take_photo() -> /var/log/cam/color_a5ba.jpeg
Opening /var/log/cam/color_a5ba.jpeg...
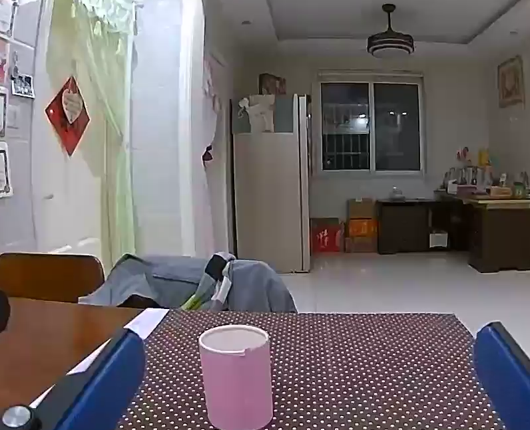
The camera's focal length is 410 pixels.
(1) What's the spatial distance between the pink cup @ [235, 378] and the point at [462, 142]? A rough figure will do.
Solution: 17 feet.
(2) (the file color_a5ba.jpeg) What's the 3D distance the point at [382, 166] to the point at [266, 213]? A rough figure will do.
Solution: 6 feet.
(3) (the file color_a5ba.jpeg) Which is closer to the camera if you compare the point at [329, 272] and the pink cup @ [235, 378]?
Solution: The pink cup @ [235, 378].
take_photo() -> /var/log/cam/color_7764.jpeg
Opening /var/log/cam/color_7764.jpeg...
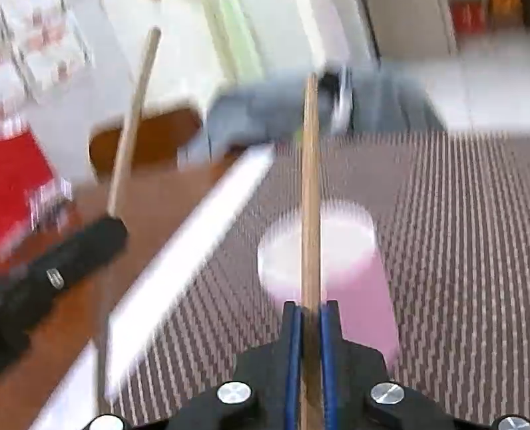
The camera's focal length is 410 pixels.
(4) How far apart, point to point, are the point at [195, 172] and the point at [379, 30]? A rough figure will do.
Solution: 10 feet.
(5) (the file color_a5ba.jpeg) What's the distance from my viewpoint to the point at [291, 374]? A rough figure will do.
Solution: 2 feet.
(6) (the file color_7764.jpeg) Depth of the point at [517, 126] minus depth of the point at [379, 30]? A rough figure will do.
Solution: -5 feet.
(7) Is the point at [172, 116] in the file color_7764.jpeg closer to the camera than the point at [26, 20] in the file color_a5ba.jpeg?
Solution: Yes.
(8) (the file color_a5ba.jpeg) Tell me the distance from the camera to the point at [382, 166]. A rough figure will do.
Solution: 16 feet.
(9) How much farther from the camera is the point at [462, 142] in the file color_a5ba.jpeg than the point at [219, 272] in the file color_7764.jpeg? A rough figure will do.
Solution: 14 feet.
